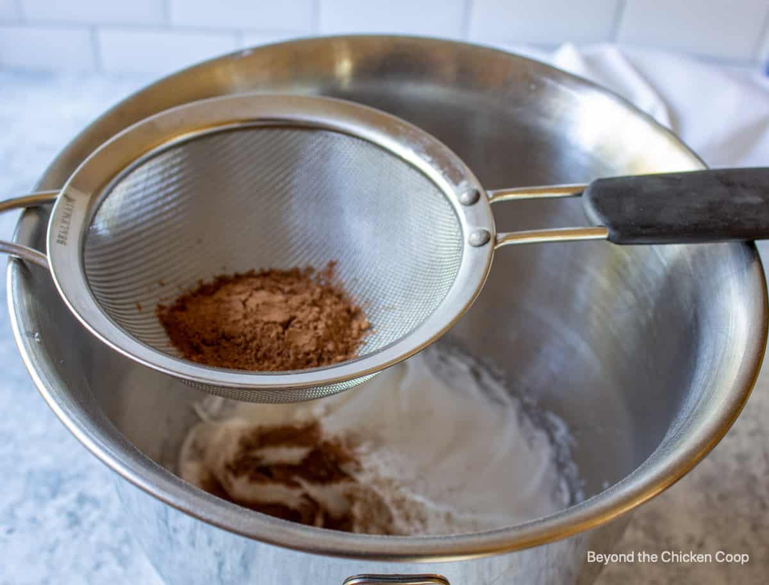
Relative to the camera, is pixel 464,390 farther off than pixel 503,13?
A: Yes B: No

B: No

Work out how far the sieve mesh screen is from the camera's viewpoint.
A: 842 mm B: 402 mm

B: 402 mm

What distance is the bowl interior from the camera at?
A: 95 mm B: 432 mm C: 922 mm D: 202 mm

B: 432 mm

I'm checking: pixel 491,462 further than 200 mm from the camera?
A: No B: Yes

B: Yes

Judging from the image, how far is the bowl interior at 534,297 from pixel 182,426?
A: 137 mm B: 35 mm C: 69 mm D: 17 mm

A: 137 mm

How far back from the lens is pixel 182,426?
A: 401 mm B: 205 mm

A: 401 mm

